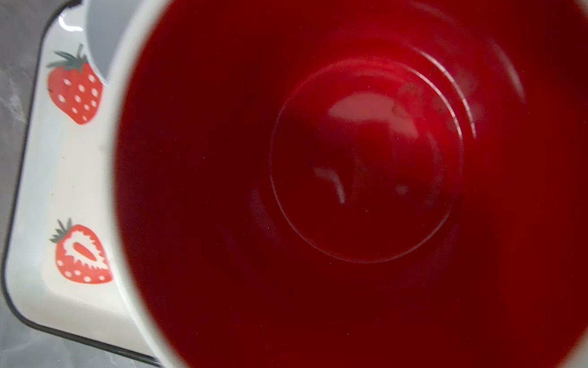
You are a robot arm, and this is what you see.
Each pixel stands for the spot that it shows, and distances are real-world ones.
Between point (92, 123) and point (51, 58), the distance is 62 mm.
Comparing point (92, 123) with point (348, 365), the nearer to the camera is point (348, 365).
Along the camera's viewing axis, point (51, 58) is 293 mm out.
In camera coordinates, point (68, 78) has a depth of 298 mm.
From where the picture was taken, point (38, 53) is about 293 mm away.
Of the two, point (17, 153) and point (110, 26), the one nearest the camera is point (110, 26).
